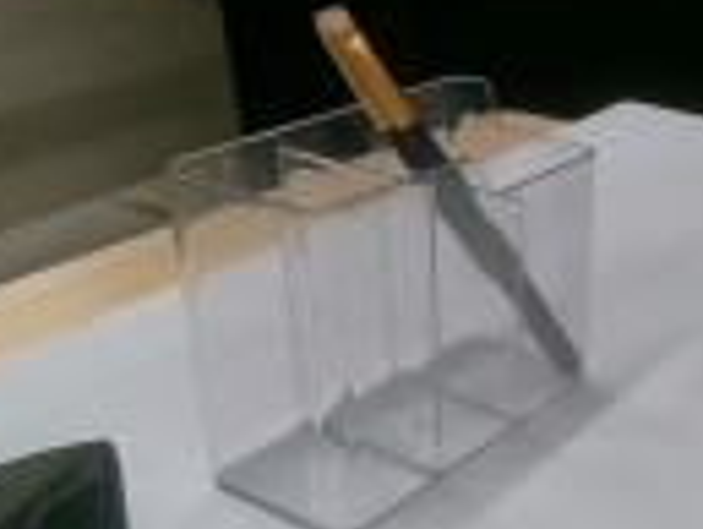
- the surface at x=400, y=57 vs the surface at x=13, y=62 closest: the surface at x=400, y=57
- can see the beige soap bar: N
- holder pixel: x=378, y=308
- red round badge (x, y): no red round badge in view
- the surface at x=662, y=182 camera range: 606 millimetres
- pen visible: Y
